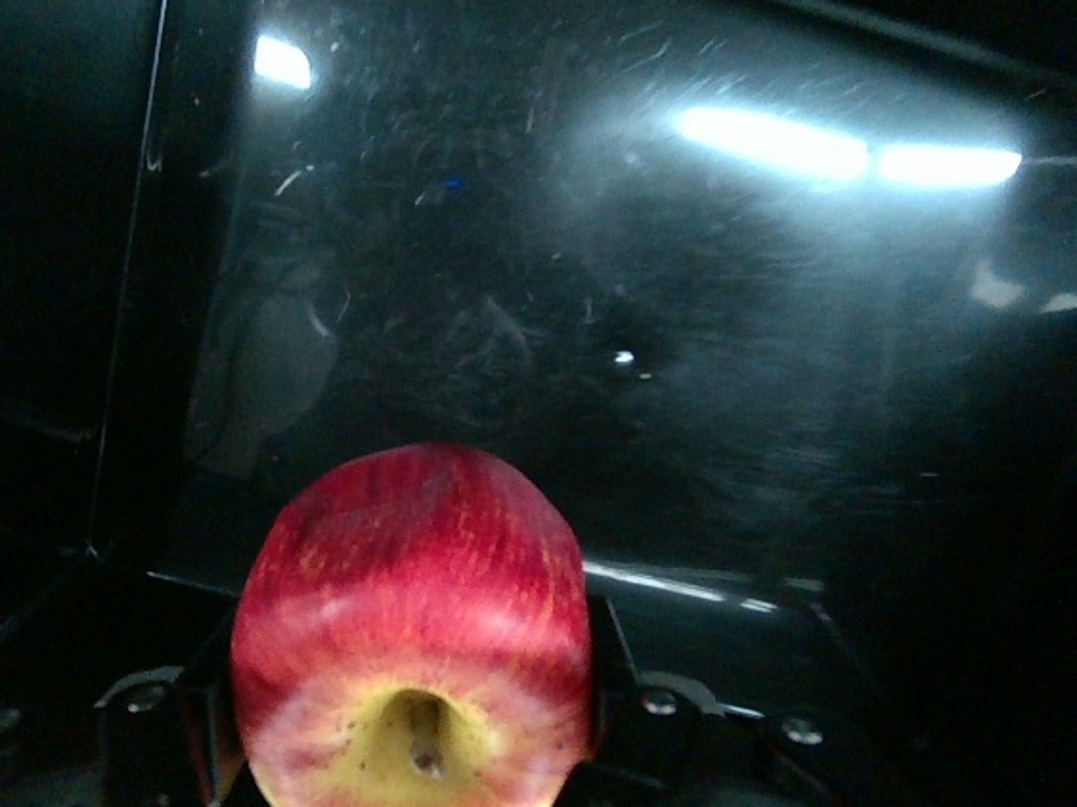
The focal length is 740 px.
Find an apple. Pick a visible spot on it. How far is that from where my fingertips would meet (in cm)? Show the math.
Where the fingertips would meet: pixel (424, 653), depth ≈ 16.4 cm
Apple: pixel (412, 624), depth ≈ 11.9 cm
Forward = object depth - fingertip depth = 11.9 - 16.4 = -4.5 cm
Right of the fingertips ≈ 0.1 cm
Down from the fingertips ≈ -2.2 cm
Straight-line distance = √(forward² + right² + down²) = √((-4.5)² + 0.1² + (-2.2)²) = 5.0 cm
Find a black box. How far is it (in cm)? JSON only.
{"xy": [657, 289], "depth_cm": 21.8}
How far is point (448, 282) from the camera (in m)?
0.218
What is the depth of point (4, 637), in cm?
20.4
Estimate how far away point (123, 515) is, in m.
0.241
